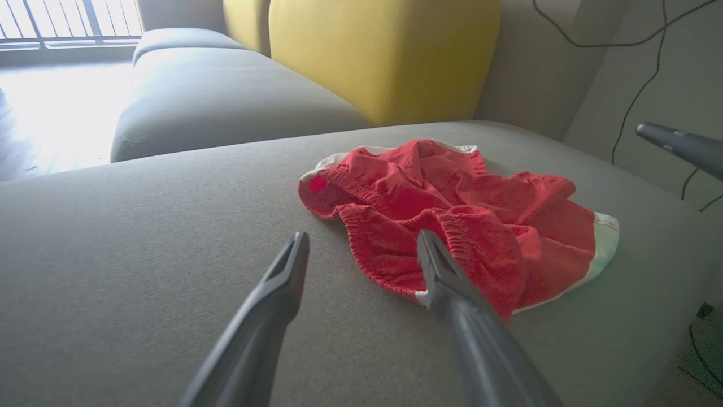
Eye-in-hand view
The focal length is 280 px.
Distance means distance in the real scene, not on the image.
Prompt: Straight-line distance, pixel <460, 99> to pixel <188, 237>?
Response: 70.6 centimetres.

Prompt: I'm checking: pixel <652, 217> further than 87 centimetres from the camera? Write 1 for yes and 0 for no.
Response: 0

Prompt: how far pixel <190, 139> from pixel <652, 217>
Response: 75.7 centimetres.

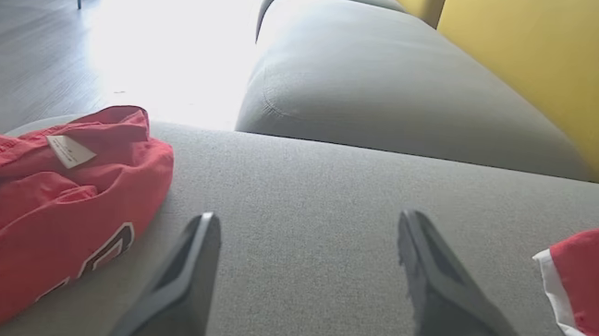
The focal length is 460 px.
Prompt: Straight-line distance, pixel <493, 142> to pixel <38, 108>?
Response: 111.5 centimetres.

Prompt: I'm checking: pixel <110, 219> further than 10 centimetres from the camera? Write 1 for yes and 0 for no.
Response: 1

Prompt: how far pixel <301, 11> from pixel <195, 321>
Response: 114.3 centimetres.

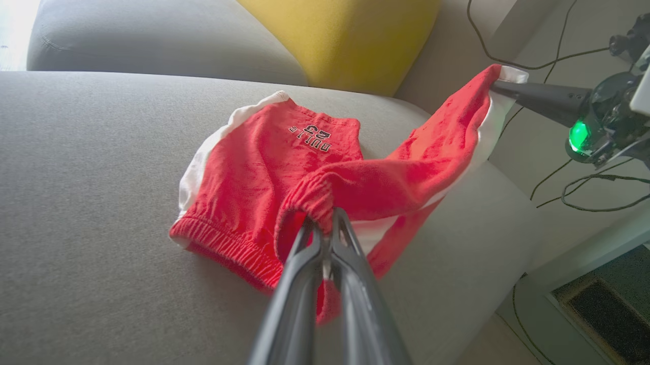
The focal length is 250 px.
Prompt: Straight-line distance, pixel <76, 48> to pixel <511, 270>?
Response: 79.6 centimetres.

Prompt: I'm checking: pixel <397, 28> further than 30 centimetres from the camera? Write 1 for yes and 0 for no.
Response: 1

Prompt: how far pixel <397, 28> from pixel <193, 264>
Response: 70.3 centimetres.

